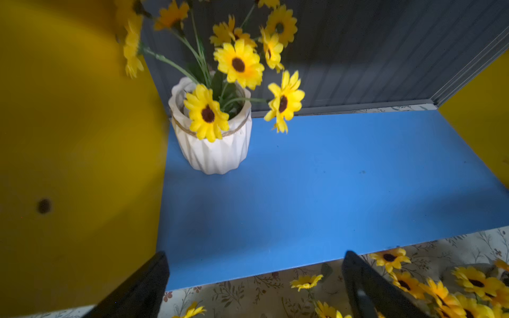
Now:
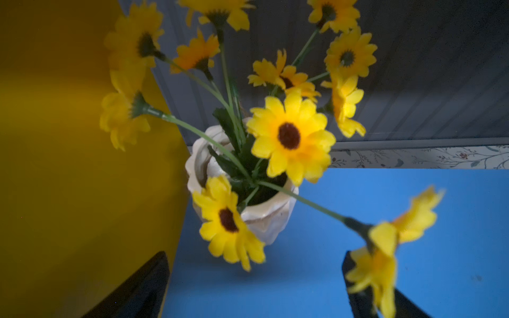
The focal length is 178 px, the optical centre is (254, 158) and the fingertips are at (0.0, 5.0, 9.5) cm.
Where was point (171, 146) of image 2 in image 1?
[152, 97]
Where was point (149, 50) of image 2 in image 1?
[140, 10]
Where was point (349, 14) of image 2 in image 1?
out of view
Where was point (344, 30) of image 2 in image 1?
[273, 6]
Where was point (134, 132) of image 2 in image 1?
[136, 69]
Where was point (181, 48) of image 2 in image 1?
[162, 10]
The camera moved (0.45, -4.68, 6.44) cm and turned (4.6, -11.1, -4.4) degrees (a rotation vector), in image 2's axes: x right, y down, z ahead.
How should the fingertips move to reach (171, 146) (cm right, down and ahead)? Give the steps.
Match in image 1: (152, 97)
Lens distortion: small, but non-square pixels can throw off triangulation
Depth ≈ 16.1 cm
Right of the camera = (x − centre x) × depth / focal length = (171 − 254) × 16.1 / 178 = -7.5 cm
Down from the camera = (y − centre y) × depth / focal length = (146 − 158) × 16.1 / 178 = -1.1 cm
Offset = (right, down, depth) − fingertips = (-7.5, -1.1, 16.1) − (0.0, 5.0, 9.5) = (-7.5, -6.1, 6.6) cm
Between the fingers? no
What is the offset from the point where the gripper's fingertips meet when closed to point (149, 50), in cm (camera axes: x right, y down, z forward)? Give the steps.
Match in image 1: (140, 10)
Lens distortion: small
Without the rotation = (140, 10) rotated by (-4.6, 11.1, 4.4) degrees = (198, 38)
Parallax in x = 198 − 149 = 49 px
Pixels from centre = 198 − 254 = -56 px
Depth = (focal length × move right − pixels from centre × move ahead) / parallax = (178 × 0.45 − (-56) × 6.44) / 49 = (80.1 − (-360.64)) / 49 = 440.74 / 49 = 9.0 cm
Right of the camera ≈ -5.3 cm
Down from the camera ≈ -5.1 cm
Offset = (right, down, depth) − fingertips = (-5.3, -5.1, 9.0) − (0.0, 5.0, 9.5) = (-5.3, -10.1, -0.5) cm
Between the fingers? no
